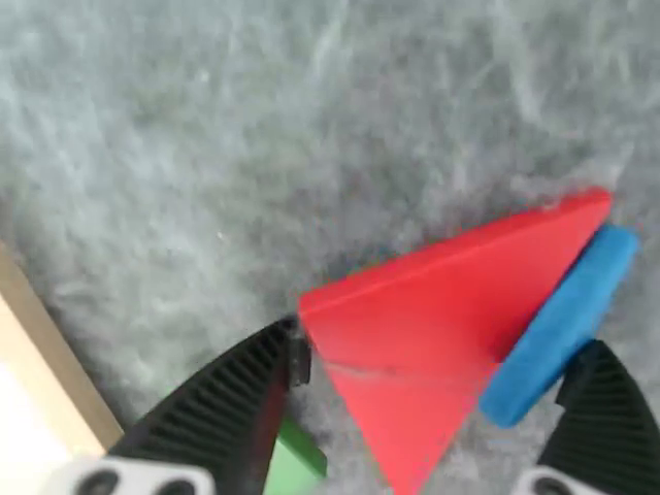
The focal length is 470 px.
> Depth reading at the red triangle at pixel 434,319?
11.0 cm
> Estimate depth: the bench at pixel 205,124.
10.2 cm
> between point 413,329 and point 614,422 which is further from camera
point 413,329
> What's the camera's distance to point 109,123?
10.4 cm
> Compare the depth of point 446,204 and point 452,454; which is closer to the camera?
point 446,204
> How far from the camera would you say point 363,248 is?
11.1 cm
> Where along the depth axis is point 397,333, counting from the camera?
11.2 cm
